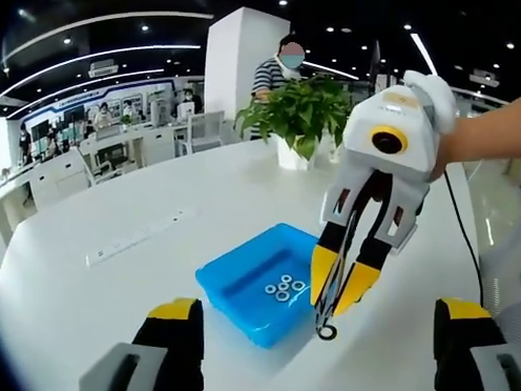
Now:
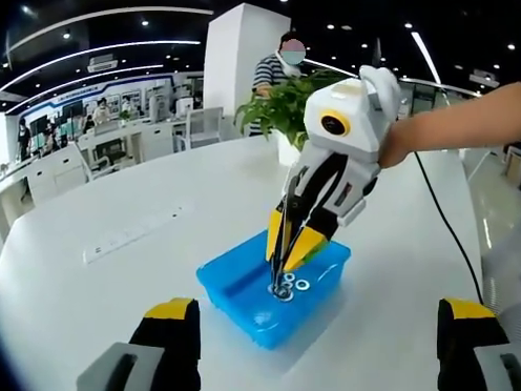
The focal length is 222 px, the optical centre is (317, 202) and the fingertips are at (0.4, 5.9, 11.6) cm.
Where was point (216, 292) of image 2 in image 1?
[215, 293]
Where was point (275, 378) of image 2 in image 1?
[272, 376]
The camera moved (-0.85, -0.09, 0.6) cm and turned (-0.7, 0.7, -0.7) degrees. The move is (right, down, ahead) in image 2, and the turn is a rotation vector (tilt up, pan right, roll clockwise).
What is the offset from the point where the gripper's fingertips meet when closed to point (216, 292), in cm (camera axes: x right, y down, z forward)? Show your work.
Match in image 1: (215, 293)
Lens distortion: too large to triangulate
Estimated depth ≈ 20.5 cm
Right of the camera ≈ -10.7 cm
Down from the camera ≈ 9.6 cm
From the fingertips = (right, down, depth) - fingertips = (-10.7, 9.6, 20.5) - (0.4, 5.9, 11.6) = (-11.1, 3.7, 8.9) cm
Is that point where the fingertips would close? no
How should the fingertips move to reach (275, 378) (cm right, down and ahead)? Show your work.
Match in image 1: (272, 376)
Lens distortion: too large to triangulate
Estimated depth ≈ 16.7 cm
Right of the camera ≈ -4.1 cm
Down from the camera ≈ 17.6 cm
From the fingertips = (right, down, depth) - fingertips = (-4.1, 17.6, 16.7) - (0.4, 5.9, 11.6) = (-4.5, 11.7, 5.1) cm
Is that point where the fingertips would close? no
